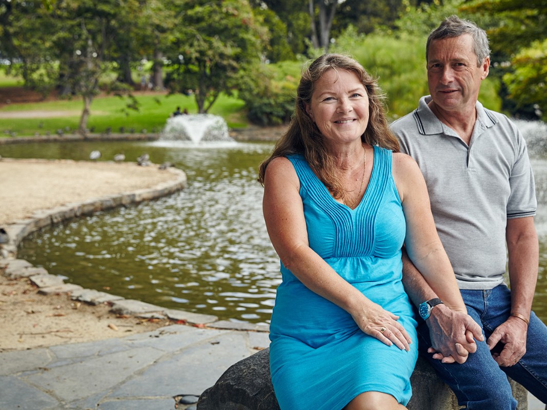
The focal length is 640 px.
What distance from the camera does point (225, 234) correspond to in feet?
28.0

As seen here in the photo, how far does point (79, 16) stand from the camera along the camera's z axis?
23469 mm

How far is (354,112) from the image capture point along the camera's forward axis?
8.04ft

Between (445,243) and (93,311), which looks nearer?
(445,243)

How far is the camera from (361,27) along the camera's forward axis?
129 feet

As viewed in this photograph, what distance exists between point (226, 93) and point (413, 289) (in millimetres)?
25233

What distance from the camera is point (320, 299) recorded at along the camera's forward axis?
2309mm

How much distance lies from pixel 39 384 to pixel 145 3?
2268 centimetres

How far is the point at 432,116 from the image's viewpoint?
109 inches

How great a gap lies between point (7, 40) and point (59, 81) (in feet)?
31.7

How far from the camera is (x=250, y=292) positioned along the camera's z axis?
20.3ft

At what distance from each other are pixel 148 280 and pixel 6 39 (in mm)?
29190

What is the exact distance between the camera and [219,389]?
2.56m

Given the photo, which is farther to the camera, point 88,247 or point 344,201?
point 88,247

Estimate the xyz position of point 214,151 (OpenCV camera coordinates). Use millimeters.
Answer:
(-1812, -1617, 19398)

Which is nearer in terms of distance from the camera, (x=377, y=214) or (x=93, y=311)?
(x=377, y=214)

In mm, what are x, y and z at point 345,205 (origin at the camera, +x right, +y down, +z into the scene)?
(269, 1, 2388)

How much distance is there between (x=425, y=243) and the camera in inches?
96.5

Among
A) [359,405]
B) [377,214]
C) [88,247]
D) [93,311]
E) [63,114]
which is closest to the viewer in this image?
[359,405]

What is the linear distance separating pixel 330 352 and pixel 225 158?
1554cm

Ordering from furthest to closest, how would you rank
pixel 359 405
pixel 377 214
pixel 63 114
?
pixel 63 114 → pixel 377 214 → pixel 359 405

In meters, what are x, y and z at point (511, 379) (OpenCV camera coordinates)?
(1.01, 0.74, 2.70)

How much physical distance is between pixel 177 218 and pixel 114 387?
6.17 metres
